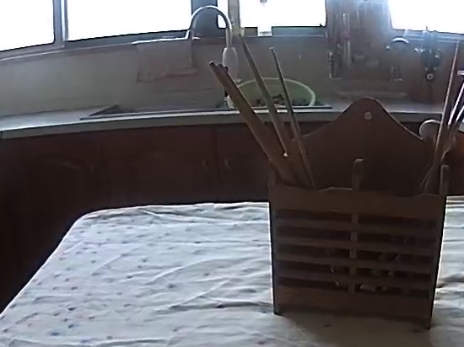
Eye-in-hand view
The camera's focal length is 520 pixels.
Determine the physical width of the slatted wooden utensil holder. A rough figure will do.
around 14 centimeters
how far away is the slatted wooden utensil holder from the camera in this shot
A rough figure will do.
around 42 centimeters
